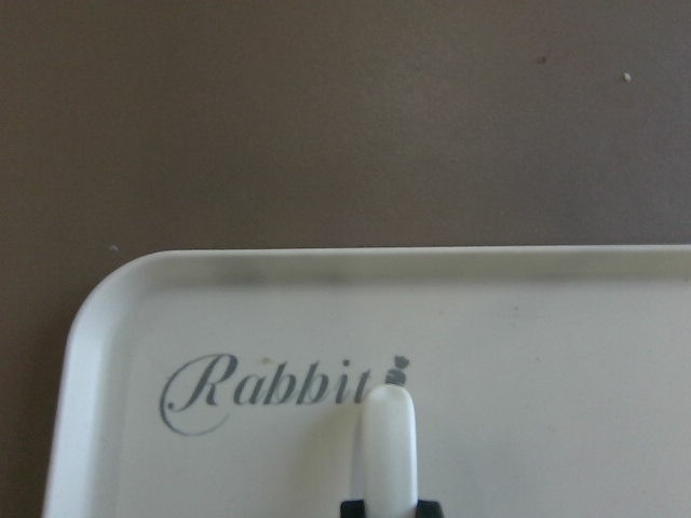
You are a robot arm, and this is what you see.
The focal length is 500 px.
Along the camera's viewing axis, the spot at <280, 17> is 9.0 inches out.
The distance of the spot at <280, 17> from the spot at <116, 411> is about 7.1 inches.
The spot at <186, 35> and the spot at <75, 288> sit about 4.8 inches from each other.
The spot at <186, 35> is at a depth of 8.9 inches.
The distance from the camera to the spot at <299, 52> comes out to 8.8 inches.
